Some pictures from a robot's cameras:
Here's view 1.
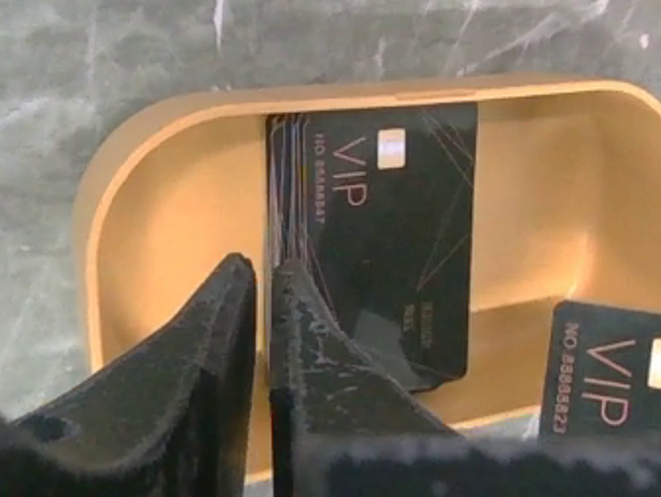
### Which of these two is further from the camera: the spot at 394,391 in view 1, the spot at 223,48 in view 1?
The spot at 223,48 in view 1.

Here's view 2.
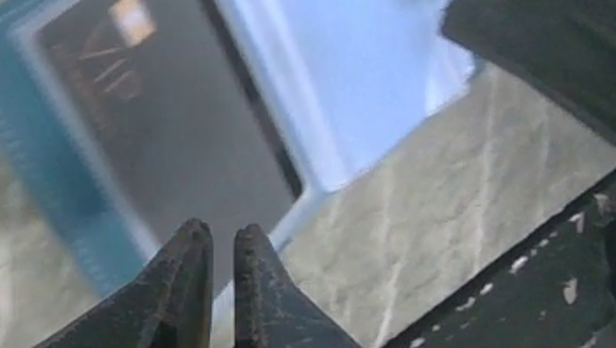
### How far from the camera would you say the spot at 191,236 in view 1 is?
25.2 centimeters.

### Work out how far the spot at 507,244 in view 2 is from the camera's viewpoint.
31.1 centimeters.

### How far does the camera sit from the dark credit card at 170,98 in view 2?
19.3 centimeters.

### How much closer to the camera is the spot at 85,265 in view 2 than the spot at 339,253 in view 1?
4.4 centimeters.

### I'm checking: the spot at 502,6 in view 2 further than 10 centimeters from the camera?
Yes.

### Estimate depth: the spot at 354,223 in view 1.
23.8 centimeters.

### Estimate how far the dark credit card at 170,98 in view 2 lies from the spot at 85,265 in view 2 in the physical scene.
4.9 centimeters.

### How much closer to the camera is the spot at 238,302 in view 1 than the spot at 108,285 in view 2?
7.5 centimeters.

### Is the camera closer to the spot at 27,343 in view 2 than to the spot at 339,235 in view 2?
Yes.

